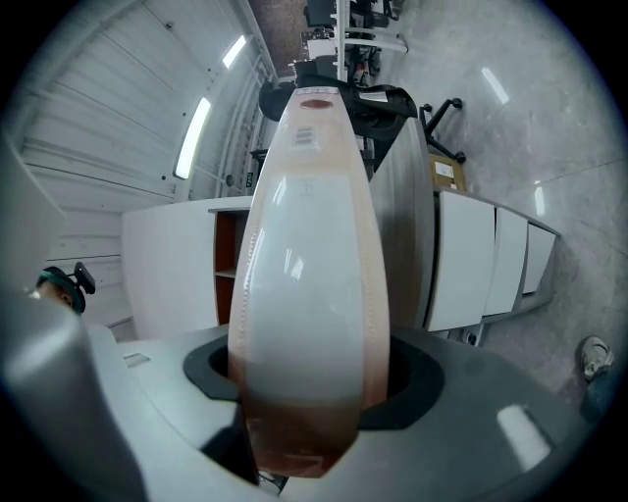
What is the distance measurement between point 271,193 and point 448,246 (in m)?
0.220

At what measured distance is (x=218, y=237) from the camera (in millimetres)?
533

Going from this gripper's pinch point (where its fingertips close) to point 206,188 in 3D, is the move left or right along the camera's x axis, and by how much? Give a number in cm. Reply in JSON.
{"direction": "left", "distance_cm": 172.5}

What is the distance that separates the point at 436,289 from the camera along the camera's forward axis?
16.3 centimetres

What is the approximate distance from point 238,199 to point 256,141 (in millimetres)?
3370

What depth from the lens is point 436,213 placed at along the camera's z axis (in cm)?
16.8

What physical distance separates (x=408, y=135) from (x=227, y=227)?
2.164 ft

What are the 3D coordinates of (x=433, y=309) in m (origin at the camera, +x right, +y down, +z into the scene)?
(0.163, 0.084, 0.162)

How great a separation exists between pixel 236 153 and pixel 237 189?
0.810 meters

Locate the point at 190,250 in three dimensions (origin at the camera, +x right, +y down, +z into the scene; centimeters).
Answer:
(-67.2, 1.4, 68.3)

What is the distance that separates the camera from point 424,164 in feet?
0.425

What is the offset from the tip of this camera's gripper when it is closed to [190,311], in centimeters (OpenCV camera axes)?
(-72.5, 32.5, 59.5)

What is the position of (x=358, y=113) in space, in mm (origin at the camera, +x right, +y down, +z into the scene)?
(256, -765, 653)

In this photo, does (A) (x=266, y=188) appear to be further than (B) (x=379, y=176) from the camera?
No

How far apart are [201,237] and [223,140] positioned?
2.612 metres

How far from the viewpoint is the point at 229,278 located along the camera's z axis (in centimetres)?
60.8

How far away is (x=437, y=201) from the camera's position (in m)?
0.167

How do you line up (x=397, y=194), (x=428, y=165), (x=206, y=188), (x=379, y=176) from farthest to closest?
(x=206, y=188)
(x=379, y=176)
(x=397, y=194)
(x=428, y=165)

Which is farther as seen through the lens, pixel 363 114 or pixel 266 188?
pixel 363 114

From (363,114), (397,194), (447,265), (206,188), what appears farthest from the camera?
(206,188)

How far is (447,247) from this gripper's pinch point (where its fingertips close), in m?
0.199

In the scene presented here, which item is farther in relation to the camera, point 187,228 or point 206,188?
point 206,188

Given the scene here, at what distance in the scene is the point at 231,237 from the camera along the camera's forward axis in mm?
612

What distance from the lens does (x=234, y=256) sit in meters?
0.640

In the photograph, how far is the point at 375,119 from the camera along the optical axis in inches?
25.57

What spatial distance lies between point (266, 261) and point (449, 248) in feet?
0.726

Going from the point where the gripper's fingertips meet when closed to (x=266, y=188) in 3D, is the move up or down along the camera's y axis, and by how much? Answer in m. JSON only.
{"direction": "up", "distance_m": 0.095}
